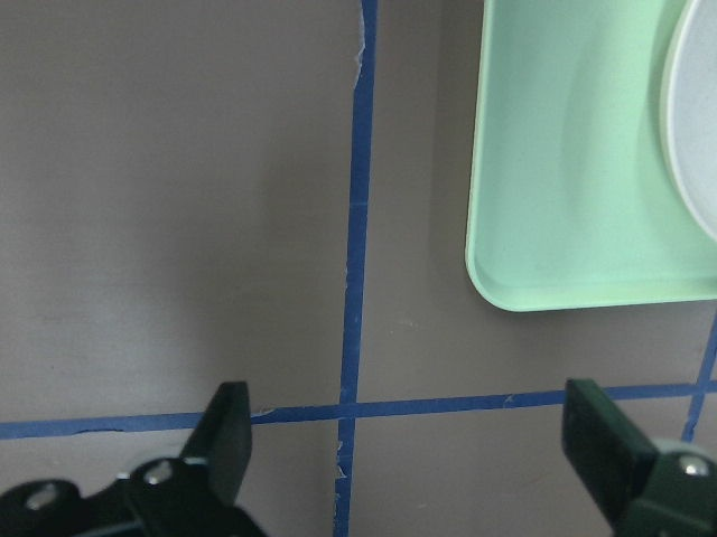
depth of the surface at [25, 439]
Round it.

It's 27cm away.

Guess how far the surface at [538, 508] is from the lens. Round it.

The camera is 35cm from the surface at [538, 508].

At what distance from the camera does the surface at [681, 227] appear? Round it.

That's 30cm.

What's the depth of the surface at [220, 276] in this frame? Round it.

Its depth is about 26cm.

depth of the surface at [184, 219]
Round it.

25cm from the camera.

